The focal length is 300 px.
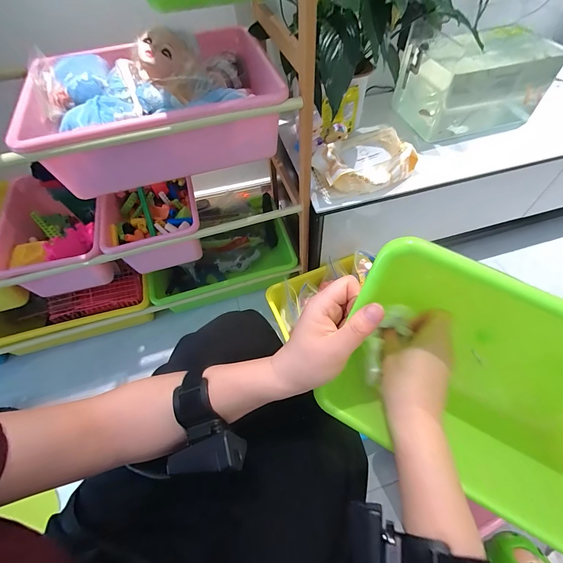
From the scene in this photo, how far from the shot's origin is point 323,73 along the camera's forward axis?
0.46 m

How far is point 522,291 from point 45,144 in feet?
1.75

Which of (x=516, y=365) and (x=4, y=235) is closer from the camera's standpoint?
(x=516, y=365)

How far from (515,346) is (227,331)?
1.134 feet

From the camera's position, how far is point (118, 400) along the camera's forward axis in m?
0.31

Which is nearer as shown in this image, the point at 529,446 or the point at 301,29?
the point at 529,446

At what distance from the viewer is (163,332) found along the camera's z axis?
2.883ft

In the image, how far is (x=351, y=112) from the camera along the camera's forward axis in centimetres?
68.4

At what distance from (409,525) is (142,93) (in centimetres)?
56.4

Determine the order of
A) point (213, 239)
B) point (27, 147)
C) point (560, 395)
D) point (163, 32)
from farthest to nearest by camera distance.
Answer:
point (213, 239) → point (163, 32) → point (27, 147) → point (560, 395)

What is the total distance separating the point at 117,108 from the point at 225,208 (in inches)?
17.86

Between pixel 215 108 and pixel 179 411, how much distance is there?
1.278 ft

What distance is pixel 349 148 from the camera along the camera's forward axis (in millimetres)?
629

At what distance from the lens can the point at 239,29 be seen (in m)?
0.55

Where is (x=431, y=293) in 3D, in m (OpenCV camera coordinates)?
(0.178, 0.014, 0.348)

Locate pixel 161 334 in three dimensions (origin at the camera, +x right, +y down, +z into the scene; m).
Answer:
(-0.343, 0.150, 0.878)

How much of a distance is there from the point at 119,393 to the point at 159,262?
38.4cm

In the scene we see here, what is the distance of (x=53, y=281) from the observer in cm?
61.7

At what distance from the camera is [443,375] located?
0.885 feet

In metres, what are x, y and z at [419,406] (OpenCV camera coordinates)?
(0.120, 0.108, 0.256)

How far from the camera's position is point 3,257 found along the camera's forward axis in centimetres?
62.8

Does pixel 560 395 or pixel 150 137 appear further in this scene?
pixel 150 137

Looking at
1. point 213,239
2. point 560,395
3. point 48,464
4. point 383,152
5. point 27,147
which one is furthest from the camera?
point 213,239
